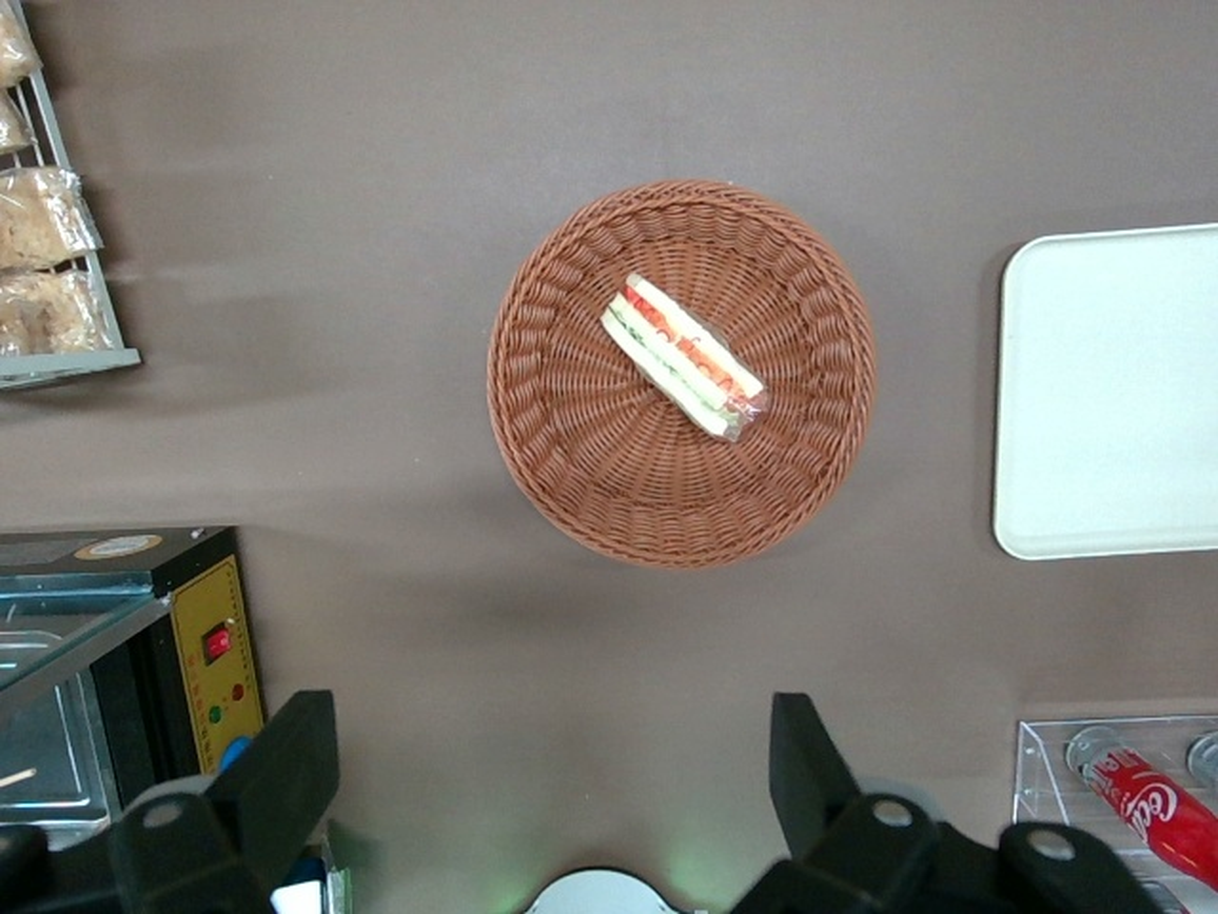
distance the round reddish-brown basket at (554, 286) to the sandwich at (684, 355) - 12.7 centimetres.
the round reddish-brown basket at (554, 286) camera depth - 57.0 centimetres.
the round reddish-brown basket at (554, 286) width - 29.1 centimetres.
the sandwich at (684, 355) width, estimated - 5.0 centimetres.
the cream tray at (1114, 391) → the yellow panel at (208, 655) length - 76.7 centimetres.
